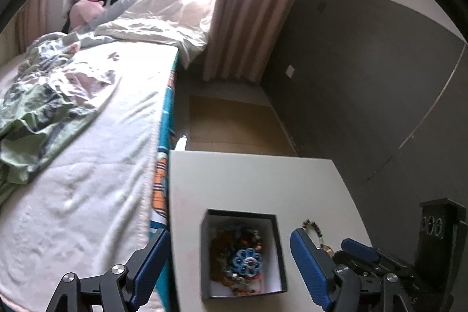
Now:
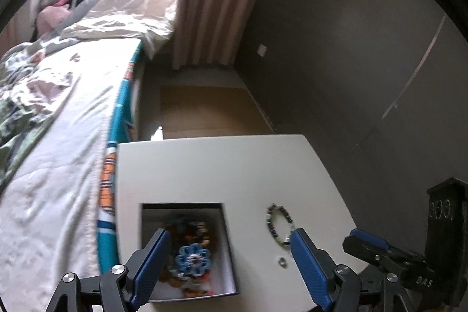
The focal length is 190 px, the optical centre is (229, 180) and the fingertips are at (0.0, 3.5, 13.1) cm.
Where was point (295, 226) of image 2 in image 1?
[322, 240]
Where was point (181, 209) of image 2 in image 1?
[239, 217]
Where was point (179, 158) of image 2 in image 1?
[228, 171]
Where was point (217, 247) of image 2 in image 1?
[265, 253]
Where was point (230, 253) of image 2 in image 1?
[278, 258]
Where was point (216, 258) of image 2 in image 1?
[264, 262]
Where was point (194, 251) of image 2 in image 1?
[249, 254]
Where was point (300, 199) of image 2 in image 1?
[329, 217]
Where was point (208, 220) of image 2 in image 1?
[259, 229]
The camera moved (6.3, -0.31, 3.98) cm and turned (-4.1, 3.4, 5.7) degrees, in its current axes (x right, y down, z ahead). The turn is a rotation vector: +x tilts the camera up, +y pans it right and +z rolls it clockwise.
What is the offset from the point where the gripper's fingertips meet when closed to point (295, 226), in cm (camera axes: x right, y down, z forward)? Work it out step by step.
Same point in image 1: (322, 240)
Lens distortion: too large to triangulate
Depth by eye ≈ 31.2 cm
Right of the camera ≈ 11.5 cm
Down from the camera ≈ 8.1 cm
Offset = (right, down, depth) − fingertips = (11.5, 8.1, 31.2) − (0.0, 3.5, 13.1) = (11.5, 4.6, 18.1) cm
Between the fingers? no
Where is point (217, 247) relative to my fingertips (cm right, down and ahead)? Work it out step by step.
Same point in image 1: (265, 253)
Lens distortion: too large to triangulate
Depth by eye ≈ 22.6 cm
Right of the camera ≈ -1.5 cm
Down from the camera ≈ 8.4 cm
Offset = (right, down, depth) − fingertips = (-1.5, 8.4, 22.6) − (0.0, 3.5, 13.1) = (-1.5, 4.9, 9.5) cm
Between the fingers? no
